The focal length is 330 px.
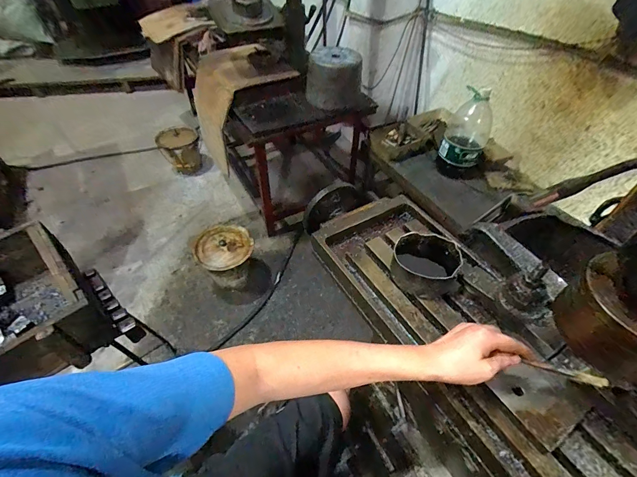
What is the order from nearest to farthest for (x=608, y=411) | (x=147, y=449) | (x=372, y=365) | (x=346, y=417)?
(x=147, y=449) → (x=372, y=365) → (x=608, y=411) → (x=346, y=417)

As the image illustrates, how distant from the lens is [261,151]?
7.270 ft

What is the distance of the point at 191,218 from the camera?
1898mm

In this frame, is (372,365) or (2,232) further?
(2,232)

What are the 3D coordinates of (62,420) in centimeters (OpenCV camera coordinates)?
(-16.0, 11.4, 20.6)

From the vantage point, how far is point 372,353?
1.281 feet

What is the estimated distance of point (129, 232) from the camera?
1834 millimetres

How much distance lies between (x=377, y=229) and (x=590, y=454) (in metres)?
0.46

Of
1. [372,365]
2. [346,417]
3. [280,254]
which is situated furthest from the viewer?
[280,254]

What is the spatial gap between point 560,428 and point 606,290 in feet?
0.62

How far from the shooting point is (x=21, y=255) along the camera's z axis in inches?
27.73

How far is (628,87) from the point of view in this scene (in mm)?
1177

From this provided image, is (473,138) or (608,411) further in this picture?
(473,138)

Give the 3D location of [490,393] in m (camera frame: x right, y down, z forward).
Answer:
(0.234, 0.211, 0.446)

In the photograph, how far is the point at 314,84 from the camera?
4.660 feet

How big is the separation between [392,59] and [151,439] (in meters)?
2.18

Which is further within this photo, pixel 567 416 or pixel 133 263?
pixel 133 263

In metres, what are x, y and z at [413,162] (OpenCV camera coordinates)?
(0.442, -0.353, 1.524)

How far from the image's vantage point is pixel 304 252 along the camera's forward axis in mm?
1748

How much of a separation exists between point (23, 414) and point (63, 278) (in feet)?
1.69

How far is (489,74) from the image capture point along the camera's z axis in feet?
5.25

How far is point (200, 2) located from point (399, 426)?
2278 millimetres

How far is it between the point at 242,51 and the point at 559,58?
1435 mm
